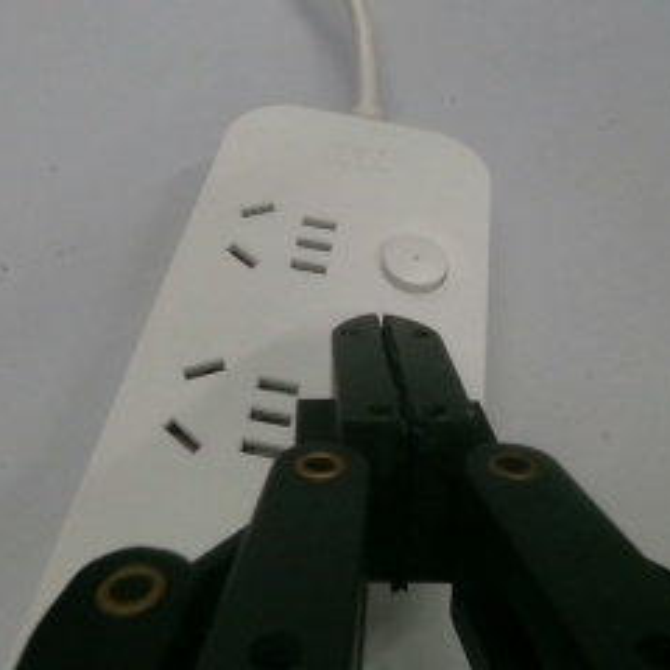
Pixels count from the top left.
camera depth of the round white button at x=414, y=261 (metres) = 0.127
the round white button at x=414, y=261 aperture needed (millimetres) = 14
